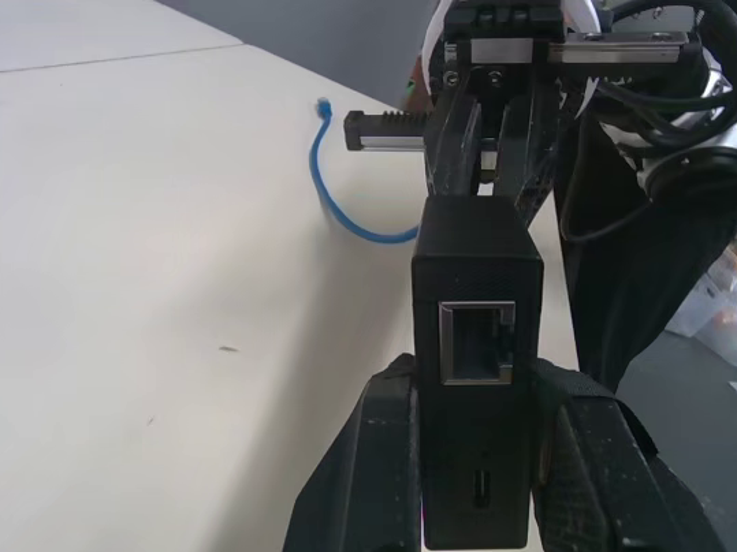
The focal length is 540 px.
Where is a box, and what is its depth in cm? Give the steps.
Location: (480, 343)
Edges: (417, 372), (532, 372)
Span in pixels = 532 - 417 = 115 px
True span: about 1.8 cm
Distance = focal length * true span / span in pixels = 540 * 1.8 / 115 = 8.5 cm
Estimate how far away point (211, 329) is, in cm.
21.5
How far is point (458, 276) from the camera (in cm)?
8.6
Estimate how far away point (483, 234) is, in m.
0.096
